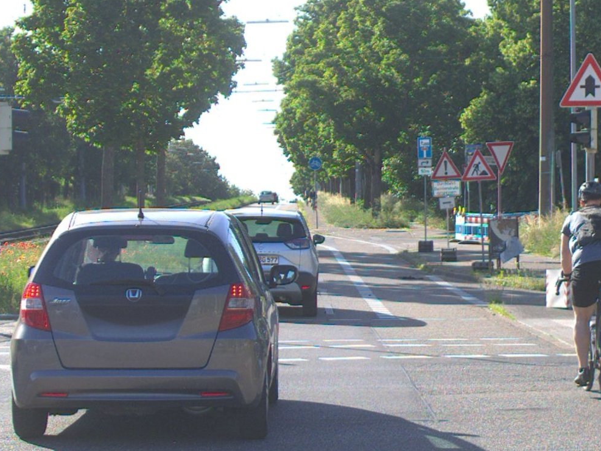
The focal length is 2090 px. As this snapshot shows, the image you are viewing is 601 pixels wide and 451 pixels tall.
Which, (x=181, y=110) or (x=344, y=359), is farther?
(x=181, y=110)

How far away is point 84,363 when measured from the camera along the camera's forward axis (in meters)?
12.6

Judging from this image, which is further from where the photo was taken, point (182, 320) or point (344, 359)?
point (344, 359)

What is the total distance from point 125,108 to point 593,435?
36.9 m

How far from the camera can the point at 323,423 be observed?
14.3 meters

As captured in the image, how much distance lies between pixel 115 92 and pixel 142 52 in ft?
4.12

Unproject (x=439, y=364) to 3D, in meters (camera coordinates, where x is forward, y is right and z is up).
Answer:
(19.83, 1.32, -1.32)

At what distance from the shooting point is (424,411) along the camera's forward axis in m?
15.2

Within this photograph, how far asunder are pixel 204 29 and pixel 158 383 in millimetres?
36909

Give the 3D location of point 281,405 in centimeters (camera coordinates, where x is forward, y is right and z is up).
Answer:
(1548, -14, -133)

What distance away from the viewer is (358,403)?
15.5 meters

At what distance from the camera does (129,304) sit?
41.7ft

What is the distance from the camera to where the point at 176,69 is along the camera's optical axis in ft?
166

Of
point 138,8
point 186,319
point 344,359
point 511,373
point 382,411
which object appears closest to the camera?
point 186,319

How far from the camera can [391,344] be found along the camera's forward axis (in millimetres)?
22879

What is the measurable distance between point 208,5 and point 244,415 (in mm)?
34784

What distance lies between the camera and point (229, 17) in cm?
4912

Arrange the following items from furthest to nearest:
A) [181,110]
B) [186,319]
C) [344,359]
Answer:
1. [181,110]
2. [344,359]
3. [186,319]

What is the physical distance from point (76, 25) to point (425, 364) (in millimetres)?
29782

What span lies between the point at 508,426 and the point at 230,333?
2494 mm

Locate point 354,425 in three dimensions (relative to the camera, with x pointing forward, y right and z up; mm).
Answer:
(14147, 367, -1347)

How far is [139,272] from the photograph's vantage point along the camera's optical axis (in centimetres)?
1433

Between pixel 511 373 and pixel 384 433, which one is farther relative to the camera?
pixel 511 373
